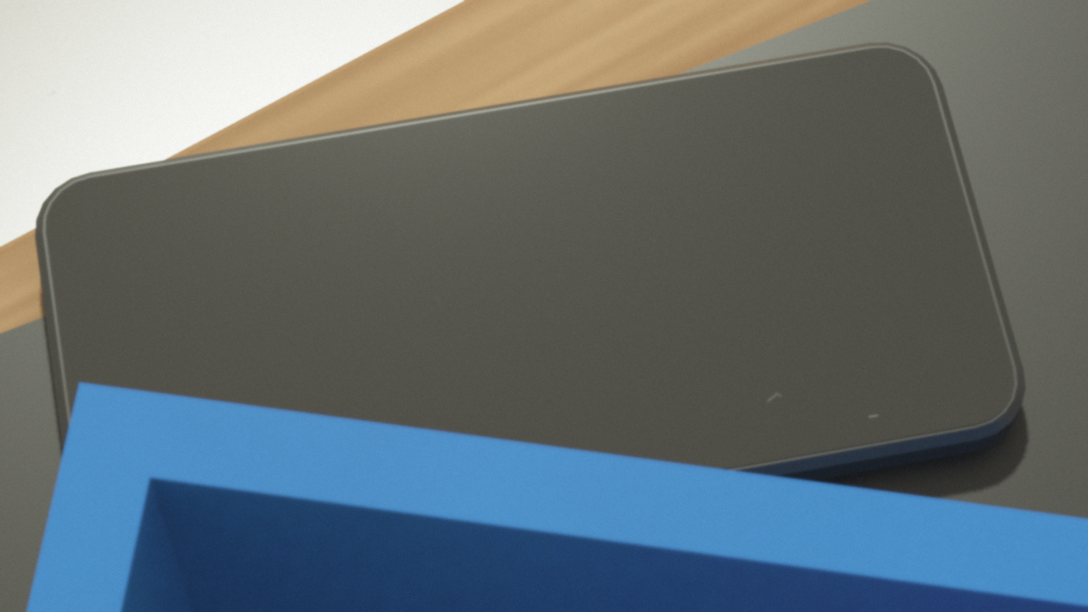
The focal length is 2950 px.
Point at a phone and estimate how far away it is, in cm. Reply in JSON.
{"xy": [571, 272], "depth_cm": 47.4}
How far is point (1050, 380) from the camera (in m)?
0.47
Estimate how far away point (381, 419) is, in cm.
46.3
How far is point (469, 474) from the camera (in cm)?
33.9
